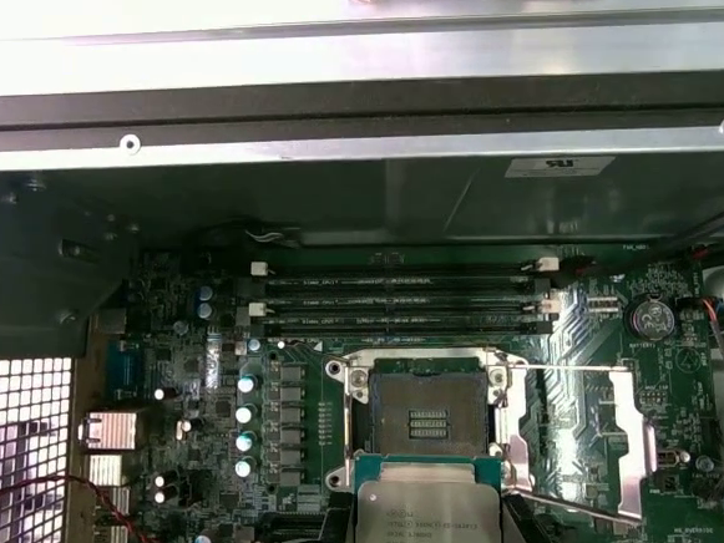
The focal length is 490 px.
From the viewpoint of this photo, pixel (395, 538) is 13.2 cm away.
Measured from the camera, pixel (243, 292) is 25.9 cm away.
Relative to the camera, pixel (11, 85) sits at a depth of 30.8 cm.
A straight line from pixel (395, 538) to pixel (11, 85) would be 34.6 cm long.
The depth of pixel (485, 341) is 25.0 cm.
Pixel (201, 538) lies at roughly 23.6 cm from the camera.
